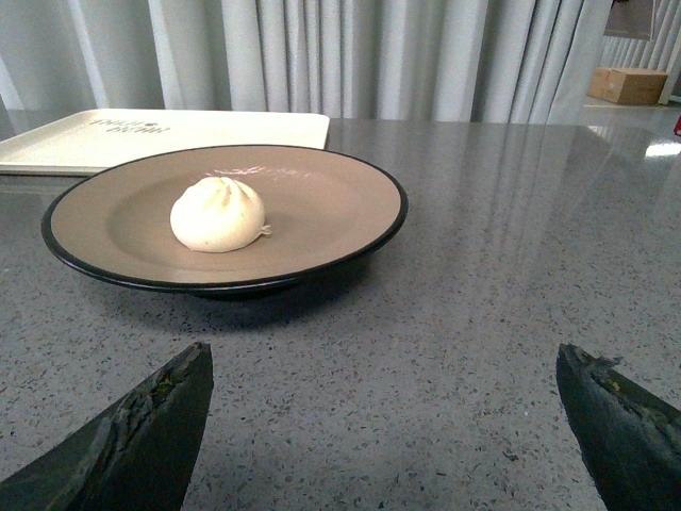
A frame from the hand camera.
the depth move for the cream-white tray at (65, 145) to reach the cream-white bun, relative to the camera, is closer
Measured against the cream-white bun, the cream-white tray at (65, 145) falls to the left in the image.
